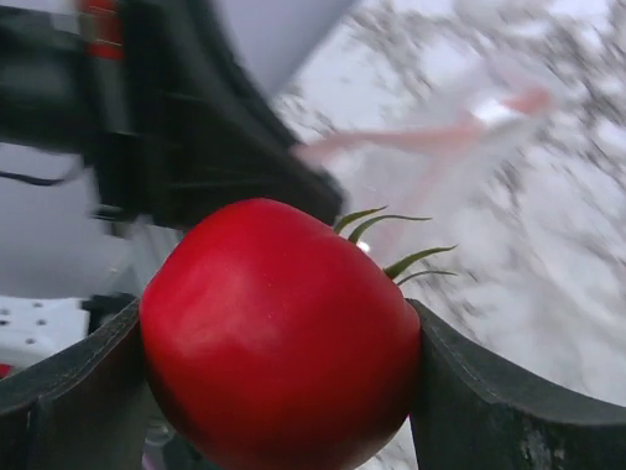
Could you tell me how far apart the spot at x=14, y=161 and the spot at x=588, y=350 really are? Reply in plain English.
Around 26.0 inches, point to point.
Could you tell me how far apart the spot at x=520, y=128 and the spot at x=373, y=63 really are? Reply in plain English.
Around 8.3 inches, point to point.
Could you tell me how far apart the spot at x=201, y=153 and the spot at x=593, y=391 really are? Reply in plain English.
Around 11.2 inches, point to point.
Find the depth of the spot at x=593, y=391. Reply in plain English.
Around 12.2 inches.
is the camera less than 60 inches away from the spot at x=14, y=161
True or false?
true
